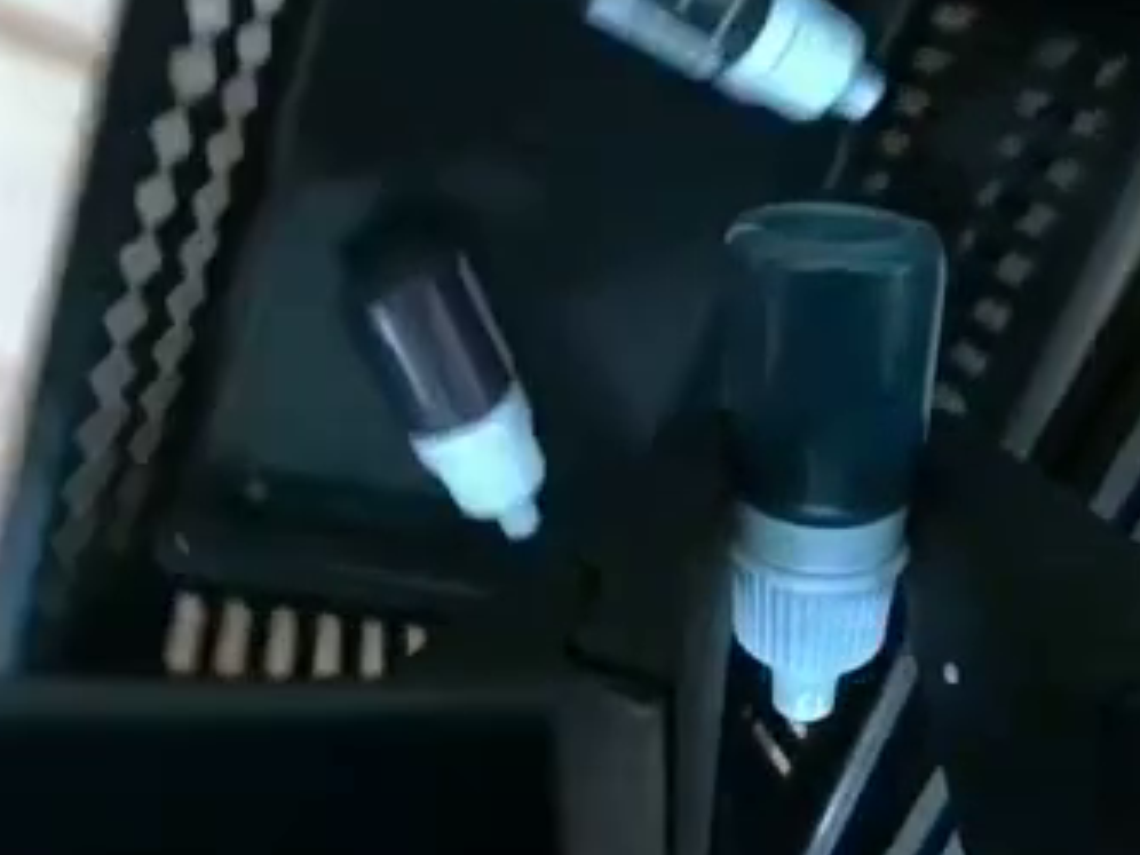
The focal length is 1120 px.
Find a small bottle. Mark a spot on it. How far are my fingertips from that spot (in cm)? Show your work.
Where the fingertips would meet: pixel (823, 454), depth ≈ 10.9 cm
Small bottle: pixel (441, 358), depth ≈ 15.7 cm
Ahead = object depth - fingertip depth = 15.7 - 10.9 = 4.8 cm
Right of the fingertips ≈ -4.9 cm
Down from the fingertips ≈ -0.5 cm
Straight-line distance = √(ahead² + right² + down²) = √(4.8² + (-4.9)² + (-0.5)²) = 6.9 cm
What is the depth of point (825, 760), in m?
0.161
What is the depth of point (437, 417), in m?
0.159
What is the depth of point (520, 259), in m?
0.171
